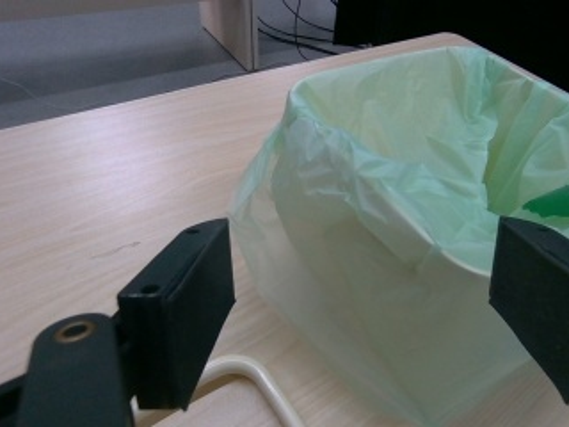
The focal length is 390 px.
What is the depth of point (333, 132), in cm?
17.5
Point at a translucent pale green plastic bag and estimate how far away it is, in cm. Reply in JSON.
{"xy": [425, 143], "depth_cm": 25.4}
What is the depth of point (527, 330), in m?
0.08
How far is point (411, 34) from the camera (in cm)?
155.6
